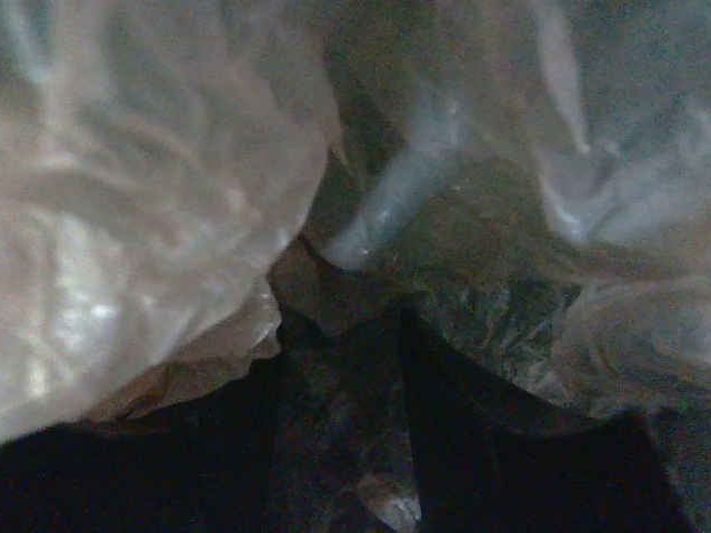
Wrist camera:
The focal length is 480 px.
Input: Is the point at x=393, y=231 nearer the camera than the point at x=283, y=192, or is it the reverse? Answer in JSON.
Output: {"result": "point at x=283, y=192"}
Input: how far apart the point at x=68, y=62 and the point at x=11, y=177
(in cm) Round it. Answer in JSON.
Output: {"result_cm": 2}
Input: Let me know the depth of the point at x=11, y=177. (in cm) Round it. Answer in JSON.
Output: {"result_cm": 6}
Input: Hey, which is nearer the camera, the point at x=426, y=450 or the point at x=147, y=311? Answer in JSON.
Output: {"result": "point at x=147, y=311"}
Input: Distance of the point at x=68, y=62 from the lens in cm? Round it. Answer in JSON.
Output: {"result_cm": 6}
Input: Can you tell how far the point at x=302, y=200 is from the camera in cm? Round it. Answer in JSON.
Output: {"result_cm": 8}
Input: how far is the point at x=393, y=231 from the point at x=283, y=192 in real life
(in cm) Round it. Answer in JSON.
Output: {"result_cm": 3}
